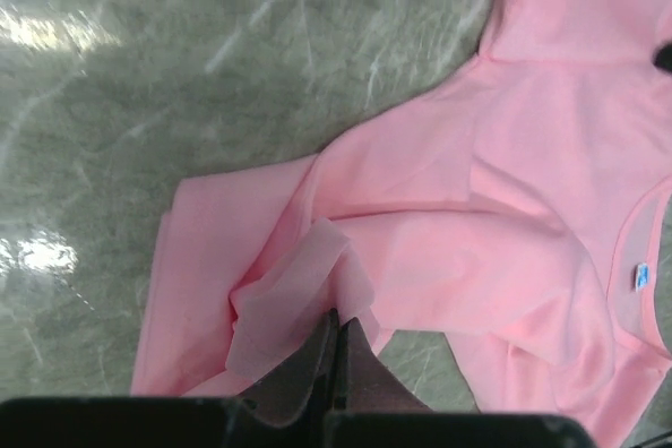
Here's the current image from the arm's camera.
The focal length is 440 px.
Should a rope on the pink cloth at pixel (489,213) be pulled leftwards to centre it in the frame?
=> Yes
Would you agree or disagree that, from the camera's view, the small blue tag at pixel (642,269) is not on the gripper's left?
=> Agree
